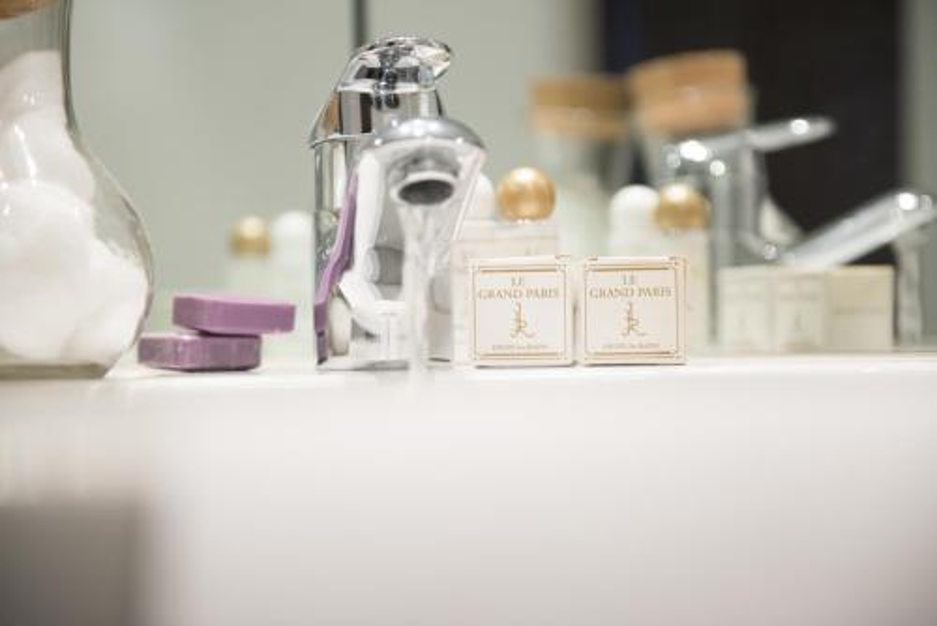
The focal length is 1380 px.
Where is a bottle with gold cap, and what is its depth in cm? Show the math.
Location: (501, 235)
Edge pixels: (454, 355), (538, 171)
Size in pixels = sqrt((538 - 454)**2 + (355 - 171)**2) = 202 px
Actual size ~ 8.7 cm
Depth = focal length * actual size / size in pixels = 1380 * 8.7 / 202 = 59.4 cm
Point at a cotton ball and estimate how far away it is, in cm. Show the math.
Location: (109, 308)
Edge pixels: (94, 362), (122, 255)
Size in pixels = sqrt((122 - 94)**2 + (362 - 255)**2) = 111 px
Actual size ~ 4.1 cm
Depth = focal length * actual size / size in pixels = 1380 * 4.1 / 111 = 51.0 cm
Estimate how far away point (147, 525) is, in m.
0.467
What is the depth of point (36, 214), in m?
0.498
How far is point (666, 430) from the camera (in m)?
0.476
